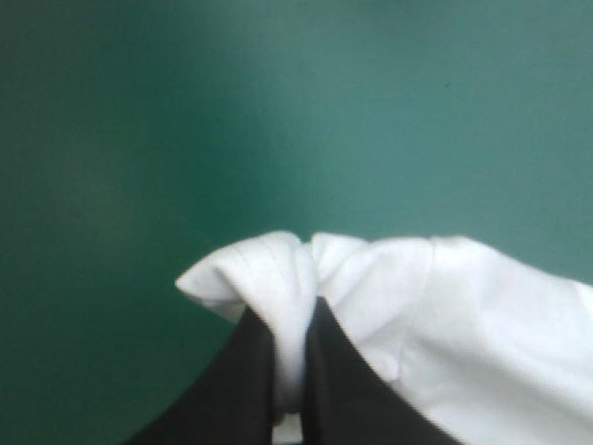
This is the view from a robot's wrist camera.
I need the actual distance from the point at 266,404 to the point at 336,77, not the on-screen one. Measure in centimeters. 22.1
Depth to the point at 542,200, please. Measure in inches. 9.4
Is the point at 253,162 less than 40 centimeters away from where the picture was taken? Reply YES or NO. YES.
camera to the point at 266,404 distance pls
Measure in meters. 0.082
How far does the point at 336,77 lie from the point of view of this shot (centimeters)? 27.2
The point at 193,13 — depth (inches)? 11.6
